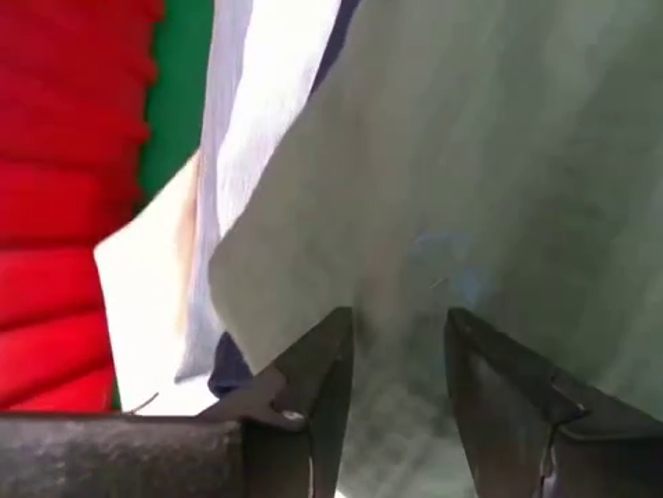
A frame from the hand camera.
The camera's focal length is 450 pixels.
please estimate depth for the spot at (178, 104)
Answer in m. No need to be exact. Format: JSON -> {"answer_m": 0.23}
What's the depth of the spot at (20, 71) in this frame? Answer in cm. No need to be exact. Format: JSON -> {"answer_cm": 16}
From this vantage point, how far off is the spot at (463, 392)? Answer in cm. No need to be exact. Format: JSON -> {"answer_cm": 9}
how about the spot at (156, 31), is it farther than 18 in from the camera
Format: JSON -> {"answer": false}
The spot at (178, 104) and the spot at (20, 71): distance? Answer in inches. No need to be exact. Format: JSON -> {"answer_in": 3}
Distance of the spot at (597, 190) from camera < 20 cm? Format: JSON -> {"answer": true}
